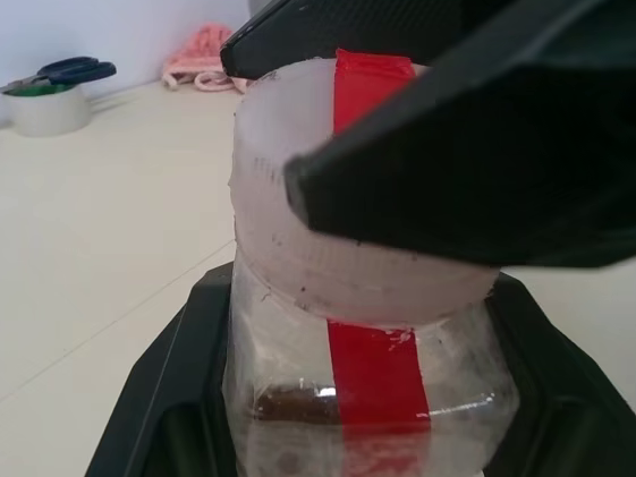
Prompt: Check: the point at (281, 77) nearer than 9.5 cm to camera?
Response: Yes.

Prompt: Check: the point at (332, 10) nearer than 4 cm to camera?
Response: No.

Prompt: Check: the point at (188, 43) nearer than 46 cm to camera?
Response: No.

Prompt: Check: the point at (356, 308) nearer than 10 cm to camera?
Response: Yes.

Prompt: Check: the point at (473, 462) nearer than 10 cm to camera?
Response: Yes.

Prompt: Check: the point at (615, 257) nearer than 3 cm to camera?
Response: No.

